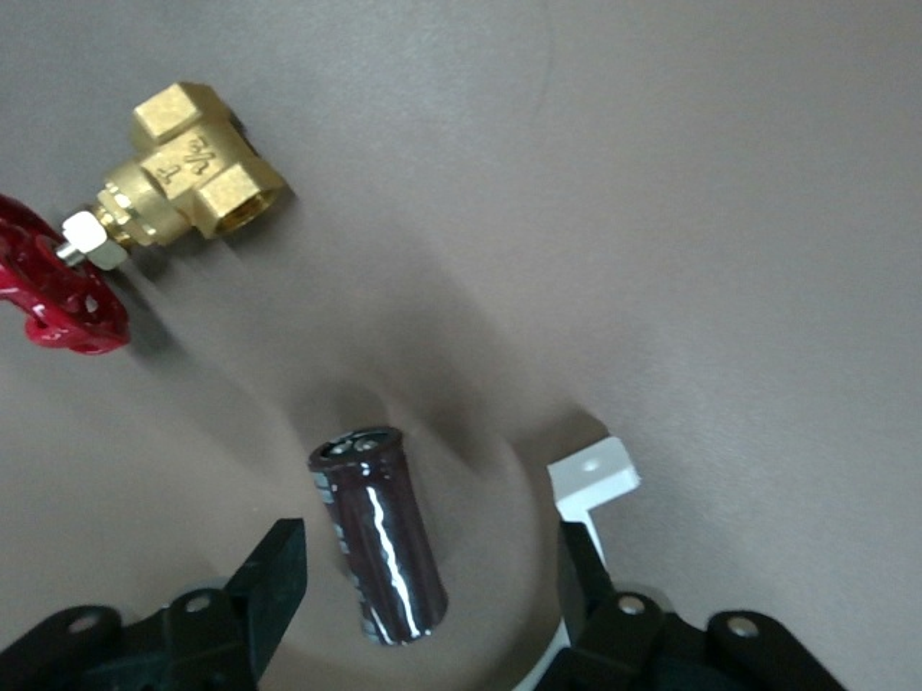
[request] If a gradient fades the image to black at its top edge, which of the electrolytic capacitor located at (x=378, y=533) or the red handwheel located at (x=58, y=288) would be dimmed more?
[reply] the red handwheel
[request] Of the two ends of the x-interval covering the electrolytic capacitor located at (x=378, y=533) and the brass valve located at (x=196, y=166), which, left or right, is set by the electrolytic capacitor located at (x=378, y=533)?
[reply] right
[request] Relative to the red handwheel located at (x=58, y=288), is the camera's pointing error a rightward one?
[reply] yes
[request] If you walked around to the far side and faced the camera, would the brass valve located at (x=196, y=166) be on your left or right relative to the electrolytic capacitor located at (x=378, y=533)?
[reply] right
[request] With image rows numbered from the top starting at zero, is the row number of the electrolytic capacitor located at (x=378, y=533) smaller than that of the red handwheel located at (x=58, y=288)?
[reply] no
